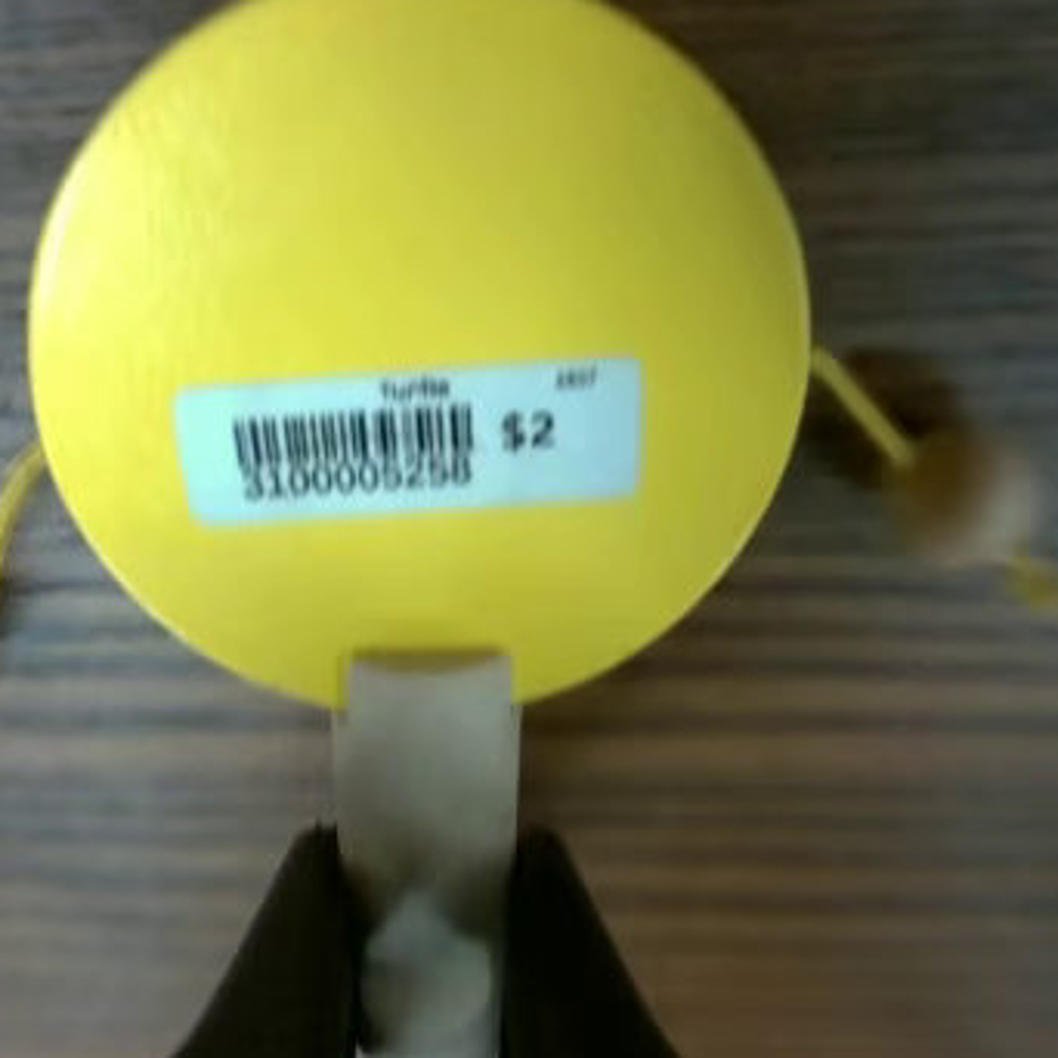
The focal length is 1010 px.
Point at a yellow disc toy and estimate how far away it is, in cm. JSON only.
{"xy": [422, 317], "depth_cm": 6.2}
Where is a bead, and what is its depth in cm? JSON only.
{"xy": [945, 493], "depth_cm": 8.7}
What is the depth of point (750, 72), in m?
0.069
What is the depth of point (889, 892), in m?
0.122
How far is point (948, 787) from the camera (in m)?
0.111
